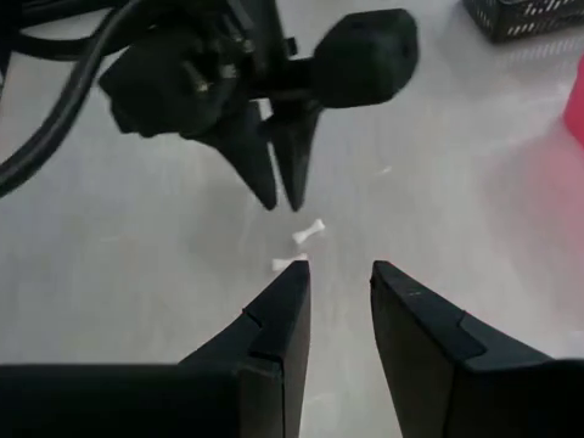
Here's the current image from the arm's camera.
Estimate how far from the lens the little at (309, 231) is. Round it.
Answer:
Around 12 inches.
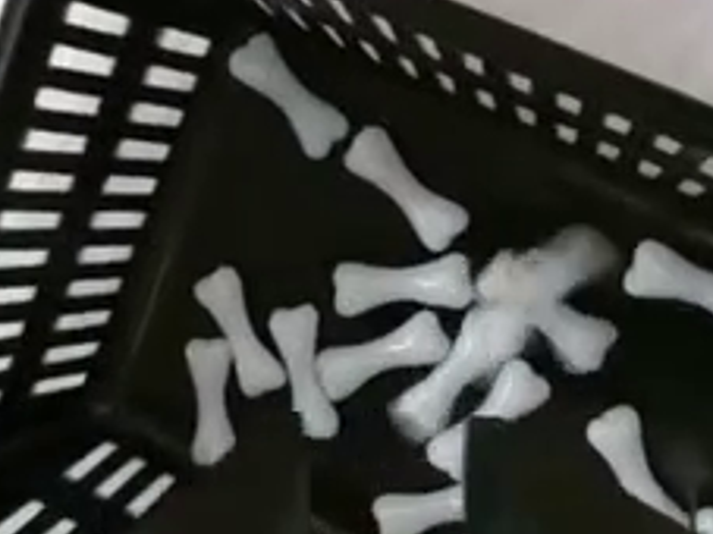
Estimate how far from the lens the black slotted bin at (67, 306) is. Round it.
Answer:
Around 7 inches.
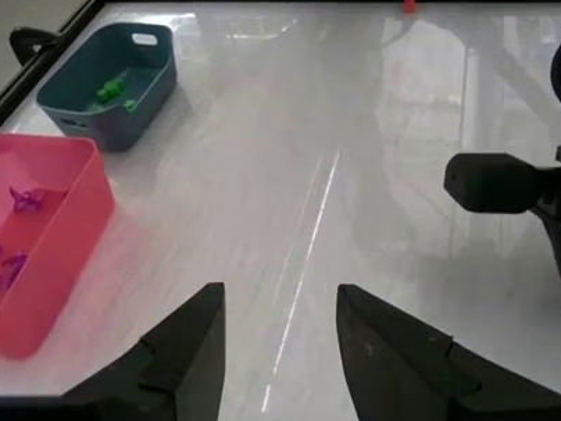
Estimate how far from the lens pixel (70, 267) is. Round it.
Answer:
Around 14 inches.
